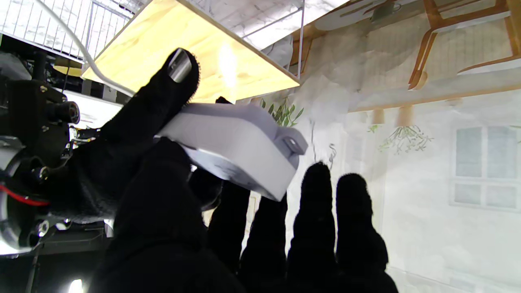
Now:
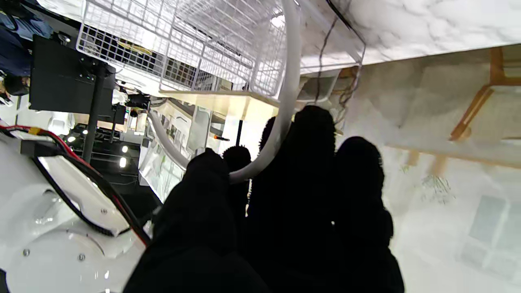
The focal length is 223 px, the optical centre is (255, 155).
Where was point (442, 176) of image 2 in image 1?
[412, 124]
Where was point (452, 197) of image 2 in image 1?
[428, 141]
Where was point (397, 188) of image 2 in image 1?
[371, 150]
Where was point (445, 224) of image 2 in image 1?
[428, 170]
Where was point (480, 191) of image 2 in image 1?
[454, 126]
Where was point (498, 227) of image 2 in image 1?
[483, 157]
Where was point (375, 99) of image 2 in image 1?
[330, 73]
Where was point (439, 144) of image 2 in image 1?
[400, 95]
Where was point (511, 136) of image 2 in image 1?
[466, 67]
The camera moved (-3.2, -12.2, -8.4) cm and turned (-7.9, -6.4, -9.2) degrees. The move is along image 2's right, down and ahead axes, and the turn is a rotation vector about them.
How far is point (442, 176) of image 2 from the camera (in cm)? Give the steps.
In image 1: (412, 124)
Lens distortion: small
Without the rotation = (412, 124) rotated by (7.9, 6.4, 9.2) degrees = (463, 119)
Disparity in y = 119 - 176 = -57 px
Pixels from centre = 119 - 155 = -36 px
Depth = (focal length × move down - pixels from centre × move ahead) / disparity = (223 × (-12.2) - (-36) × (-8.4)) / (-57) = (-2720.6 - 302.4) / (-57) = -3023 / (-57) = 53.0 cm
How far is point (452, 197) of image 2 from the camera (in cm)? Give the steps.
In image 1: (428, 141)
Lens distortion: small
Without the rotation = (428, 141) rotated by (7.9, 6.4, 9.2) degrees = (477, 140)
Disparity in y = 140 - 197 = -57 px
Pixels from centre = 140 - 155 = -15 px
Depth = (focal length × move down - pixels from centre × move ahead) / disparity = (223 × (-12.2) - (-15) × (-8.4)) / (-57) = (-2720.6 - 126) / (-57) = -2846.6 / (-57) = 49.9 cm
